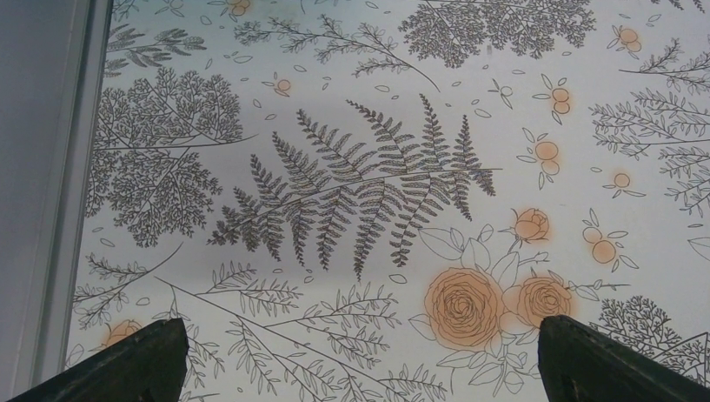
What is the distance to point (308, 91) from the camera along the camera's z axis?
22.1 centimetres

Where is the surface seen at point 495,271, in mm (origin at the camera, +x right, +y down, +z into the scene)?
(72, 36, 193)

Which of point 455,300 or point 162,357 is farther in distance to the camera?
point 455,300

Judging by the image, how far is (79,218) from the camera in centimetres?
20.5

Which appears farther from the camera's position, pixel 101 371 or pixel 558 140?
pixel 558 140

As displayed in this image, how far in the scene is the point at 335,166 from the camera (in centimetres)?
20.9

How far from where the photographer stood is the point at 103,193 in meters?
0.207

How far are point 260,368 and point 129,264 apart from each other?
0.088m

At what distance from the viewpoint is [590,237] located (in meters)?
0.197

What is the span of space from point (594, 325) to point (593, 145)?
0.097 m

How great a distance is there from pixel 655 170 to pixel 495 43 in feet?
0.375

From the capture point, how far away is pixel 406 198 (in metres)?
0.204

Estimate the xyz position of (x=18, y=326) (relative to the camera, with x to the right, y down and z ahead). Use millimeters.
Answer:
(-176, 66, 194)

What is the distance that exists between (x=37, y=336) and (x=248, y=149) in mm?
146

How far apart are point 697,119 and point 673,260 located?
0.278 ft

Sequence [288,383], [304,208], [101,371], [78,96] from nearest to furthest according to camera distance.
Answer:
[101,371] → [288,383] → [304,208] → [78,96]

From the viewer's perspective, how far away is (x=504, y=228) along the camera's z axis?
199 millimetres

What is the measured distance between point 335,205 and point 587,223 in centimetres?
13.4

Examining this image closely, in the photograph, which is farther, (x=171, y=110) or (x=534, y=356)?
(x=171, y=110)

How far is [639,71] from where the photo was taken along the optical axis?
22.1cm

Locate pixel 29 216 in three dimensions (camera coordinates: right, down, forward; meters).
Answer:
(-0.182, 0.008, 0.207)

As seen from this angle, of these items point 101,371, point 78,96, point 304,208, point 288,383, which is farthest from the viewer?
point 78,96

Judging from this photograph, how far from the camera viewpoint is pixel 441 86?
0.221 m
